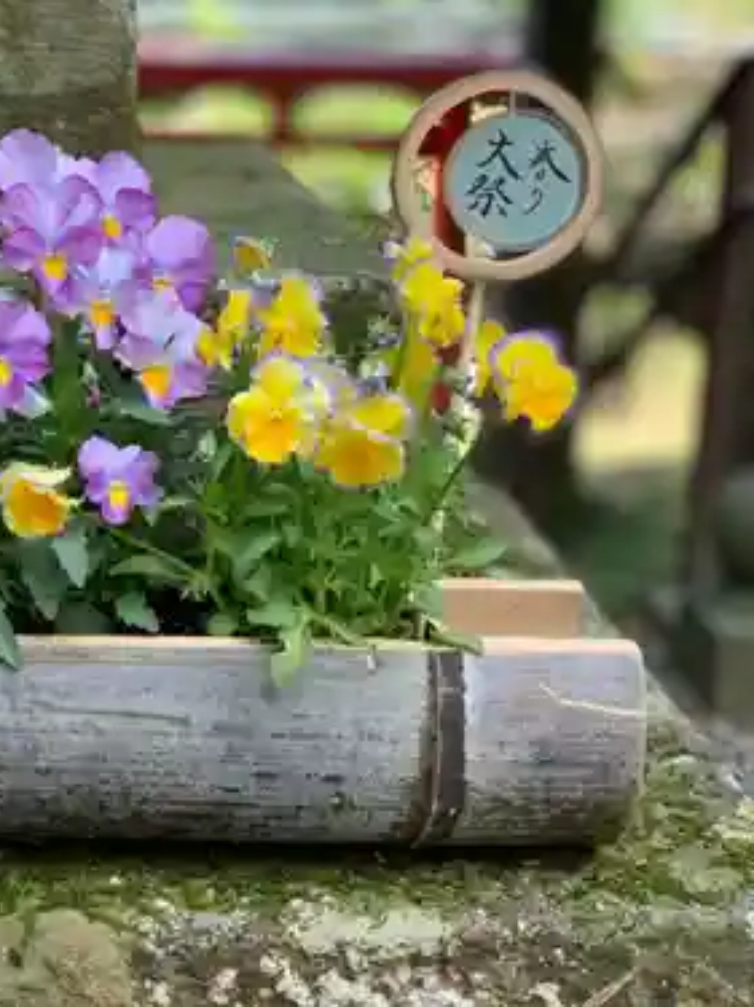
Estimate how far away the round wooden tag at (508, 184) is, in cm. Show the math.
Endpoints: (496, 69), (496, 283)
Physical span ≈ 7.0 cm
Span in the image = 283 − 69 = 214 px
Focal length ≈ 4310 px
Distance from the camera = focal length × physical span / span in the image = 4310 × 7.0 / 214 = 141.0 cm
